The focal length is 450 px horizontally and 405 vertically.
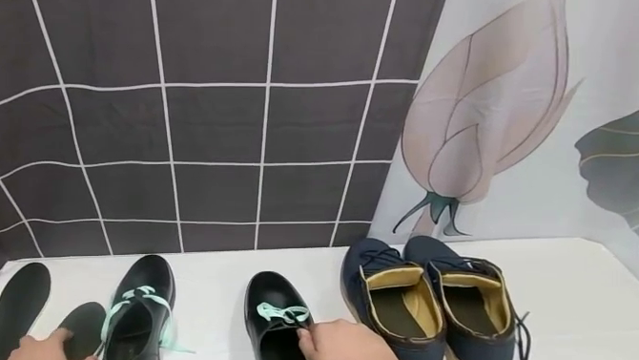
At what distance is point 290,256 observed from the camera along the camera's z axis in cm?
74.1

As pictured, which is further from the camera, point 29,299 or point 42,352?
point 29,299

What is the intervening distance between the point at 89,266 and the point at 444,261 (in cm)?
54.5

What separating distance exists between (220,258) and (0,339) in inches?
14.03

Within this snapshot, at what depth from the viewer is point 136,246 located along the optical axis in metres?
0.703

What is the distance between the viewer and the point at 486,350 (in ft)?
1.816

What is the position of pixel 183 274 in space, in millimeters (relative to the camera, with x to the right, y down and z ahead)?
(-212, 166, 677)

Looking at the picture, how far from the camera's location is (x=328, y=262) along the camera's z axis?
73.1 cm

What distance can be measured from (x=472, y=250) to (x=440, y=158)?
19.0 cm

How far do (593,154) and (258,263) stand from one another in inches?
19.33

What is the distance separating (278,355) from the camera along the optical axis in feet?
1.806

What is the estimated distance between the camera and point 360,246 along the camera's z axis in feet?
2.312

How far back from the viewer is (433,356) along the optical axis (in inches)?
21.28

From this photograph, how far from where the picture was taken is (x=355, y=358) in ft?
1.522

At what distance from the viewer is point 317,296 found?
664 mm

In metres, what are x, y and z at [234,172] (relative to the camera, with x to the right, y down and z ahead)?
(-0.120, -0.013, 0.637)

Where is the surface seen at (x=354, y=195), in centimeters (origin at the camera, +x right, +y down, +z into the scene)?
(5.0, 2.8, 70.2)

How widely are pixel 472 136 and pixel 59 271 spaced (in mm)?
652

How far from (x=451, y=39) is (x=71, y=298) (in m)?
0.637
